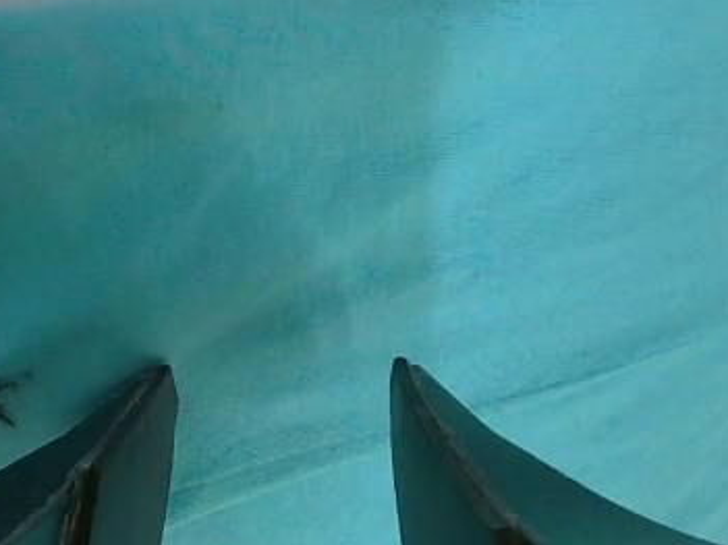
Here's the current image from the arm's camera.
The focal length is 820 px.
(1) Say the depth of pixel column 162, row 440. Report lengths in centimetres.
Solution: Roughly 13.3 cm from the viewpoint.
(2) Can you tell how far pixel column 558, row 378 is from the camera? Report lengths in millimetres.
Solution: 197 mm from the camera.
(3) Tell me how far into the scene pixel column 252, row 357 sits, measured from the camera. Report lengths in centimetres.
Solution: Pixel column 252, row 357 sits about 15.5 cm away.
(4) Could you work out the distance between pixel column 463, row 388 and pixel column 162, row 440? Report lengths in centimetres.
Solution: Somewhere around 7.6 cm.
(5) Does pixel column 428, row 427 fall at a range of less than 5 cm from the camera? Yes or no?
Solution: No.
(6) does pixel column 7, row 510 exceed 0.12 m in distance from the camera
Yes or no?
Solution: No.
